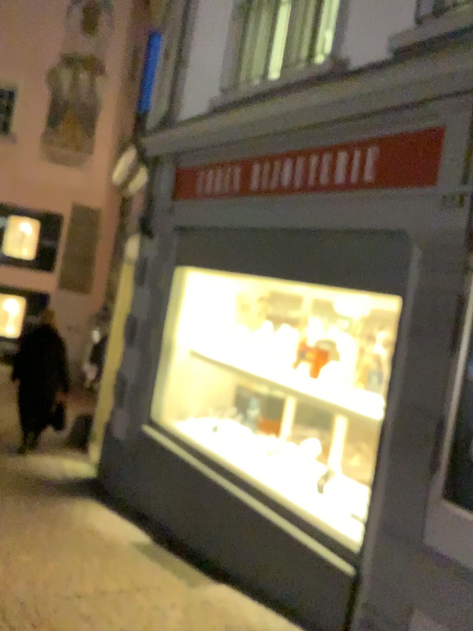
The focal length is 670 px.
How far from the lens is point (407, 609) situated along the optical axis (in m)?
2.95

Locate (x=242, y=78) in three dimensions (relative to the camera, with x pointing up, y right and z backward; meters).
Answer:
(1.62, 0.04, -4.55)

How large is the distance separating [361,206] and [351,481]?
1.73 m

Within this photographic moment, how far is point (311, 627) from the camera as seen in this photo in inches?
134

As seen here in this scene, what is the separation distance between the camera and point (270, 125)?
4059 millimetres

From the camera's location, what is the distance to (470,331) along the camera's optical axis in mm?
2866

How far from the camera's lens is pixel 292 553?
11.9 feet

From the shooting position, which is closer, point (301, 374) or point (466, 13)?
point (466, 13)

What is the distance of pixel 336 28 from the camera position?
3.87 m

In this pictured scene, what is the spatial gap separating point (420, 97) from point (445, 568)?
6.78 ft

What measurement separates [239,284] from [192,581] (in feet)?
6.16

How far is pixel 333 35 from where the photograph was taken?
3874mm

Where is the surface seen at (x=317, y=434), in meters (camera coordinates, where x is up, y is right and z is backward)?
(-0.80, 0.55, -4.59)

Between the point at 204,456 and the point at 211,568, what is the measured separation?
0.87 m

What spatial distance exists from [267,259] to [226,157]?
97cm

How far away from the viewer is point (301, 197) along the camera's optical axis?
13.2 feet

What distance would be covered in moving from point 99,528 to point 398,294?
2764 mm

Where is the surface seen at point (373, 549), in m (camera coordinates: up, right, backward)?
(-1.07, 0.63, -3.14)

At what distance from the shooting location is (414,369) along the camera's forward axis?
3090 mm
